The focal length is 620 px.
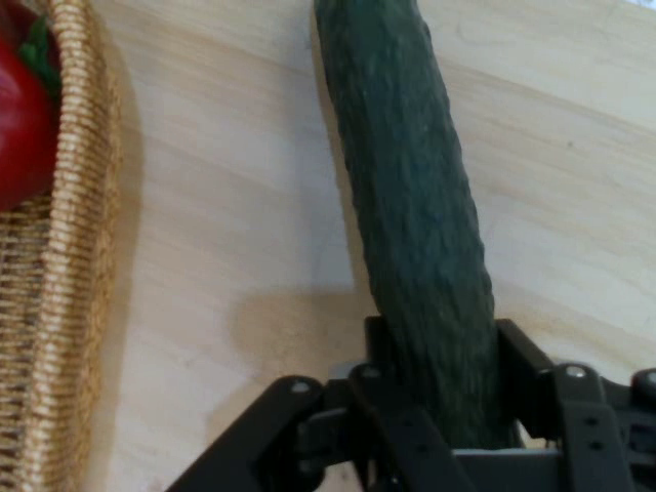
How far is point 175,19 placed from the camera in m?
0.270

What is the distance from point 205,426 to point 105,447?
41mm

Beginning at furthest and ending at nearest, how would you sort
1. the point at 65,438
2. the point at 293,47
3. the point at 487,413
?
the point at 293,47 → the point at 65,438 → the point at 487,413

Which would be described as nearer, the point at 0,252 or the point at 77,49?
the point at 77,49

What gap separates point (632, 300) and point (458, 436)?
4.44 inches

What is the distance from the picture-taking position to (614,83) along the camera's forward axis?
24.2cm

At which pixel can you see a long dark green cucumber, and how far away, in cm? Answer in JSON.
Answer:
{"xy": [410, 206], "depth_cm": 16.3}

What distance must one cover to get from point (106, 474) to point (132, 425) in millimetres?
21

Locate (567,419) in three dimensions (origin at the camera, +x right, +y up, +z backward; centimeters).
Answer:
(4.2, -3.1, -10.9)

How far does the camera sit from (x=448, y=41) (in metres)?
0.253

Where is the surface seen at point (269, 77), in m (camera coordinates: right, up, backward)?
(-0.025, 0.070, -0.260)

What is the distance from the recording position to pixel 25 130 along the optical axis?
0.652 feet

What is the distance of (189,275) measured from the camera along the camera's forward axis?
25.1cm

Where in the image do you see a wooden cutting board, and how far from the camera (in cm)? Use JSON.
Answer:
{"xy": [224, 206], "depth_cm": 25.4}

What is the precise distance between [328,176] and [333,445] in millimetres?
138

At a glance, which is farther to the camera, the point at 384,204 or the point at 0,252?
the point at 0,252

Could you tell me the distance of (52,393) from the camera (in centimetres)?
17.1

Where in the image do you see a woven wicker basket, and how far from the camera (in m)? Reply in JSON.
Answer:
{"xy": [62, 306], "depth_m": 0.173}

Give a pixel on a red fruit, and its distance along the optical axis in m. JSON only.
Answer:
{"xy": [21, 133], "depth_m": 0.198}

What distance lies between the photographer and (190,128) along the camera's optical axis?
0.857 ft

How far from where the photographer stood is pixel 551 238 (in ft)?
0.772
